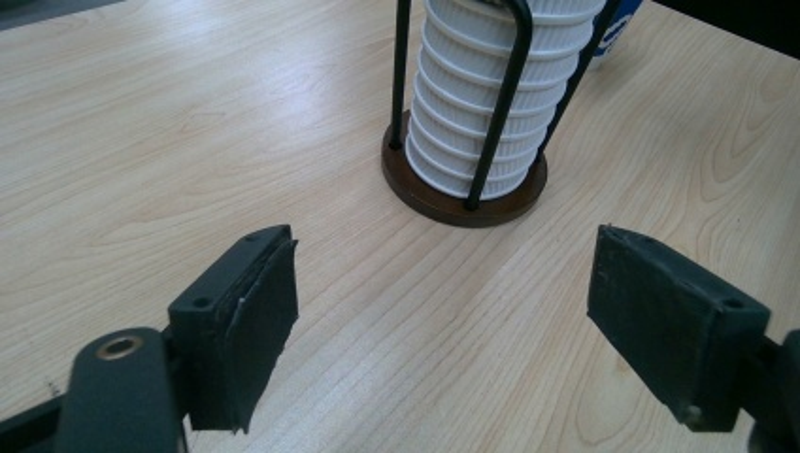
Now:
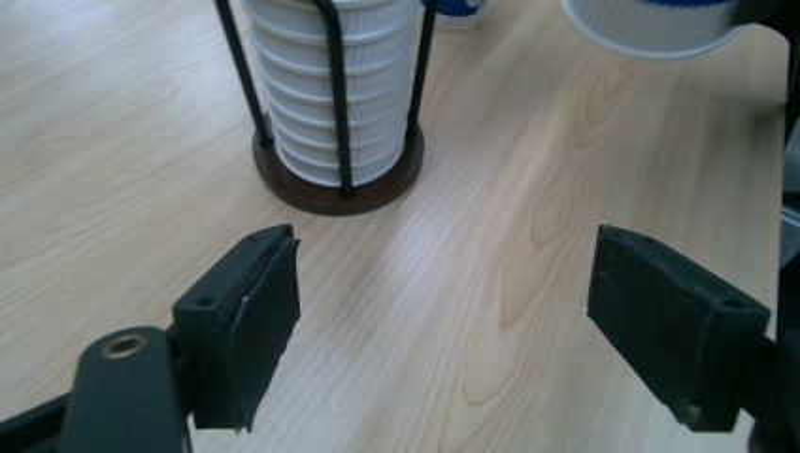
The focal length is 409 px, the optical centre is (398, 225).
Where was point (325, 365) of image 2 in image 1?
[436, 369]
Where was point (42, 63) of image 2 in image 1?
[202, 48]
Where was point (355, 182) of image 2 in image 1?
[483, 195]
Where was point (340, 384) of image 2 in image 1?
[450, 391]
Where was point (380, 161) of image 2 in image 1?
[508, 179]
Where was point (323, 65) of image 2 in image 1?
[495, 75]
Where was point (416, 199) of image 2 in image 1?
[533, 223]
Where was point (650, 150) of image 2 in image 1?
[785, 215]
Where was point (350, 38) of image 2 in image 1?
[530, 53]
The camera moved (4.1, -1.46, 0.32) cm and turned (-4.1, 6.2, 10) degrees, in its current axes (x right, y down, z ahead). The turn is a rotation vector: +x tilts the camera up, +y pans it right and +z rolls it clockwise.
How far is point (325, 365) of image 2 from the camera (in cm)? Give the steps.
Match in image 1: (436, 369)
Lens distortion: small
Corrected for the turn = (436, 369) rotated by (4.1, -6.2, -10) degrees = (413, 331)
Disparity in x = 413 − 325 = 88 px
Pixels from centre = 413 − 398 = 15 px
Depth = (focal length × move right − pixels from centre × move ahead) / disparity = (409 × 4.1 − 15 × 0.32) / 88 = (1676.9 − 4.8) / 88 = 1672.1 / 88 = 19.0 cm
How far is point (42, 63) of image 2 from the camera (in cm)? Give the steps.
Match in image 1: (202, 48)
Lens distortion: small
Corrected for the turn = (202, 48) rotated by (4.1, -6.2, -10) degrees = (103, 44)
Disparity in x = 103 − 42 = 61 px
Pixels from centre = 103 − 398 = -295 px
Depth = (focal length × move right − pixels from centre × move ahead) / disparity = (409 × 4.1 − (-295) × 0.32) / 61 = (1676.9 − (-94.4)) / 61 = 1771.3 / 61 = 29.0 cm
